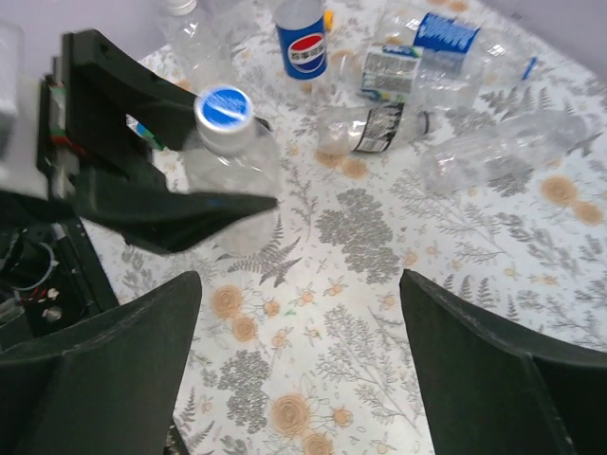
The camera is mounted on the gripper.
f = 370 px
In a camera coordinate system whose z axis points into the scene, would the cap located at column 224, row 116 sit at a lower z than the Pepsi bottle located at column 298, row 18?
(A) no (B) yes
B
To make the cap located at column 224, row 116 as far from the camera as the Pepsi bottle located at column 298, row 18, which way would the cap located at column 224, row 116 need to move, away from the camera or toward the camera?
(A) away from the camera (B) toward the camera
A
